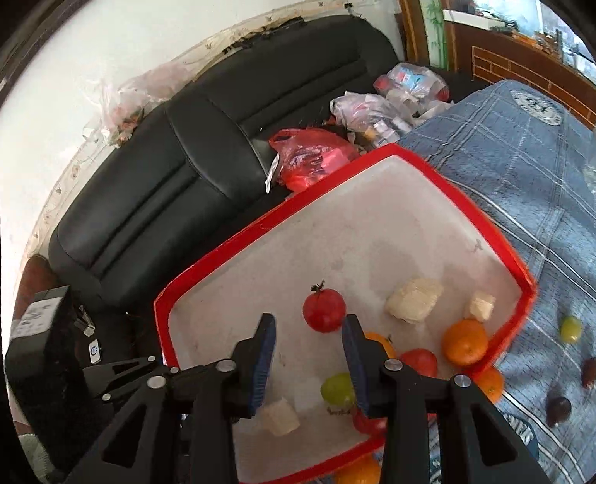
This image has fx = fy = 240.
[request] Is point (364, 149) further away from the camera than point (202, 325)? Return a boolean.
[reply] true
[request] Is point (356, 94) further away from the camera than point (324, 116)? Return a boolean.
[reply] false
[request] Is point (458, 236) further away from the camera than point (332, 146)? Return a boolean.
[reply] false
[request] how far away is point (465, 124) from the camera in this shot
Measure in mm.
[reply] Point (465, 124) lies at roughly 249 mm from the camera.
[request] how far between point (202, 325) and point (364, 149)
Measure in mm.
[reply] The straight-line distance between point (202, 325) and point (364, 149) is 669 mm.
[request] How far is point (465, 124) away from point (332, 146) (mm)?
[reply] The Euclidean distance from point (465, 124) to point (332, 146) measures 391 mm.
